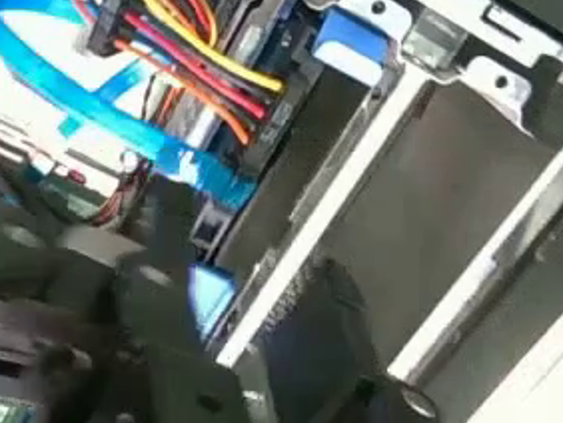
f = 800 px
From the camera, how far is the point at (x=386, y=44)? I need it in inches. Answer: 7.8 inches
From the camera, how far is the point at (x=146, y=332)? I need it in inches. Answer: 4.1 inches
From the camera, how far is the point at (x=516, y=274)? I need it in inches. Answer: 8.1 inches
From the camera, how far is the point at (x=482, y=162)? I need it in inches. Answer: 10.4 inches
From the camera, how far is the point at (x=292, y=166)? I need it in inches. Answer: 8.3 inches
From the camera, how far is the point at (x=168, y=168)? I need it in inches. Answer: 7.9 inches
